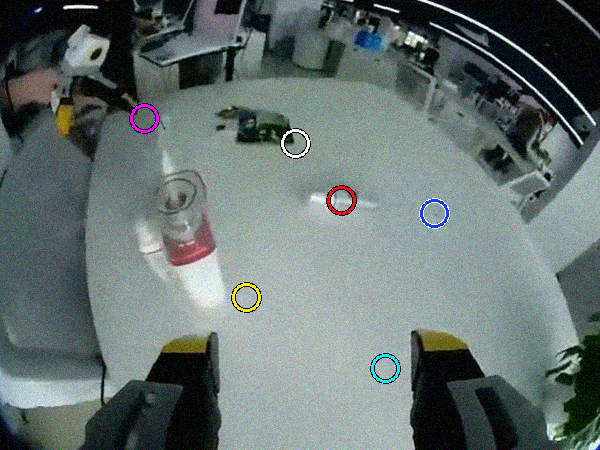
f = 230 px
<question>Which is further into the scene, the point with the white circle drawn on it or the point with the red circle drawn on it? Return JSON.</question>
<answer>{"estimate": "point with the white circle drawn on it"}</answer>
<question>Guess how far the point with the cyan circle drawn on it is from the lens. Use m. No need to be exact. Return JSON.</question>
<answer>{"estimate_m": 0.23}</answer>
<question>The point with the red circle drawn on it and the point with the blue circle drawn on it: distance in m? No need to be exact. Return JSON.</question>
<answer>{"estimate_m": 0.23}</answer>
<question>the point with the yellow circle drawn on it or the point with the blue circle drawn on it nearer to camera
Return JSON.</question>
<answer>{"estimate": "point with the yellow circle drawn on it"}</answer>
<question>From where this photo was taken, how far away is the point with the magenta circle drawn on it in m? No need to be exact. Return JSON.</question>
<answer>{"estimate_m": 0.44}</answer>
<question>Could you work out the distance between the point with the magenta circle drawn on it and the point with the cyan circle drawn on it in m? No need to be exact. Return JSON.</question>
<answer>{"estimate_m": 0.72}</answer>
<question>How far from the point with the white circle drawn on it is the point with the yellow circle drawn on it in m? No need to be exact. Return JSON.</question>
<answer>{"estimate_m": 0.33}</answer>
